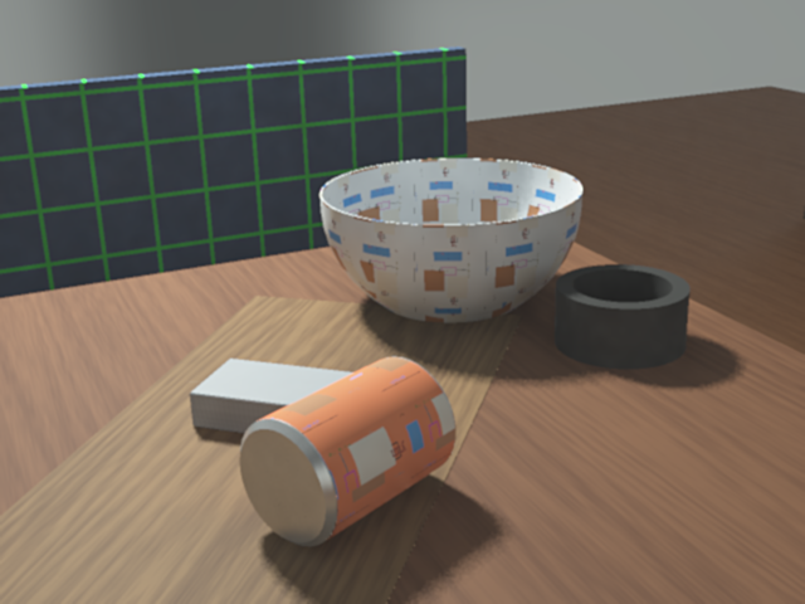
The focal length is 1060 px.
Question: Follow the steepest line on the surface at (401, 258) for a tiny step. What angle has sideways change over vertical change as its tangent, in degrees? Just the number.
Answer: 10

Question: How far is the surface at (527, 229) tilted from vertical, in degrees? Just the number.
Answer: 2

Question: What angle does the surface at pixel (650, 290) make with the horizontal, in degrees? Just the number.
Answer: 90

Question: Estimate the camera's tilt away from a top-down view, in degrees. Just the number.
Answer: 69

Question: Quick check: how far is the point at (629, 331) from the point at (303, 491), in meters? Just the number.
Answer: 0.32

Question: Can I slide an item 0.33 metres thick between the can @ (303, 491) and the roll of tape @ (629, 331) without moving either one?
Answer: no

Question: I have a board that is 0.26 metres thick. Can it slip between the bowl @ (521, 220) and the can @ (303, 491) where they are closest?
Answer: no

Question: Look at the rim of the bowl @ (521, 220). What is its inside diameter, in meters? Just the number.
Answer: 0.22

